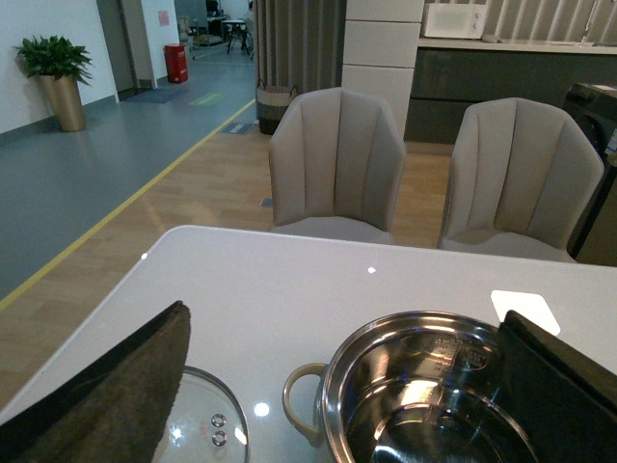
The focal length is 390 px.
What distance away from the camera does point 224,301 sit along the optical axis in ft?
2.17

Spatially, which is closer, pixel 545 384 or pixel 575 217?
pixel 545 384

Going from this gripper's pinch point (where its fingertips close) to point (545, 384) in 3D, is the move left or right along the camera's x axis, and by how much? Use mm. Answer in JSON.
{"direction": "right", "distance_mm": 43}

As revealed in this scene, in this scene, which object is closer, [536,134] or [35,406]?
[35,406]

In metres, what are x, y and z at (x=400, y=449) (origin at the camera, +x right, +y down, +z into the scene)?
(0.096, 0.220, 0.396)

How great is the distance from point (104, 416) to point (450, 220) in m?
1.42

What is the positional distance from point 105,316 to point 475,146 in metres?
1.21

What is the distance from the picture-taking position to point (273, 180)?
1.42m

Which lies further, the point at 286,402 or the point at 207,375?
the point at 207,375

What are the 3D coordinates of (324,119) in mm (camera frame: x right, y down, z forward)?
(61, -431, 1404)

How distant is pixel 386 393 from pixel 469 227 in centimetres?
114.9

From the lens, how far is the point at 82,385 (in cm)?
6.8

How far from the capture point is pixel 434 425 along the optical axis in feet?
1.36

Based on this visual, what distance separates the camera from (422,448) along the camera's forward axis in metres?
0.40

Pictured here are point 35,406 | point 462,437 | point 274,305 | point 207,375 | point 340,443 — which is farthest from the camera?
point 274,305

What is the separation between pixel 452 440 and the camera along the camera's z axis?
404 mm

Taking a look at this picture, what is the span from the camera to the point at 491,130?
1302 millimetres

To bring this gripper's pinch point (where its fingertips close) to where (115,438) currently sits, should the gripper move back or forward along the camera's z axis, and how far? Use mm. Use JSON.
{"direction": "back", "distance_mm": 32}

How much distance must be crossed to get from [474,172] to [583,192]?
13.90 inches

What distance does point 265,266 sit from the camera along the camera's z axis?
2.450ft

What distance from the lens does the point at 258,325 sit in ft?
2.00

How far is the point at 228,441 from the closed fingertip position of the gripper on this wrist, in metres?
0.41

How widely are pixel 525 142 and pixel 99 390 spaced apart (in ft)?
4.95

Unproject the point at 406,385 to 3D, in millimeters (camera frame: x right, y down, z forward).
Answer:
(108, 162, 419)

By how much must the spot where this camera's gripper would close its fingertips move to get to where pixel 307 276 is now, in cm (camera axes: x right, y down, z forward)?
(-1.0, 5.2, 62.3)

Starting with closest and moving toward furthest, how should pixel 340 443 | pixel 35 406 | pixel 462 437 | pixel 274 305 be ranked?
pixel 35 406 < pixel 340 443 < pixel 462 437 < pixel 274 305

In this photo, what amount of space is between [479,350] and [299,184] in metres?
1.14
